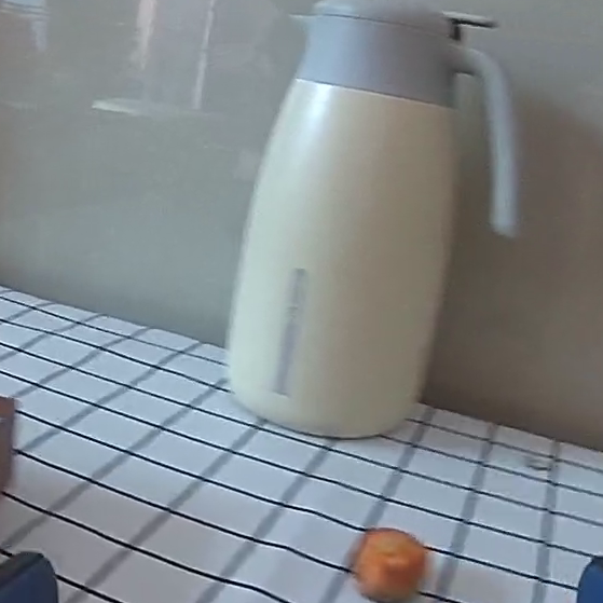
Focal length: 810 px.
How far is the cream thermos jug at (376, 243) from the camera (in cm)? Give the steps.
Actual span ≈ 27.1 cm
Endpoints: (333, 435), (430, 10)
Span in the image = √((430 - 333)² + (435 - 10)²) = 436 px
Depth = focal length · actual span / span in the image = 810 · 27.1 / 436 = 50.3 cm
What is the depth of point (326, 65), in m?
0.465
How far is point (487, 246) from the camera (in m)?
0.579
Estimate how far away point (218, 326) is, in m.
0.661
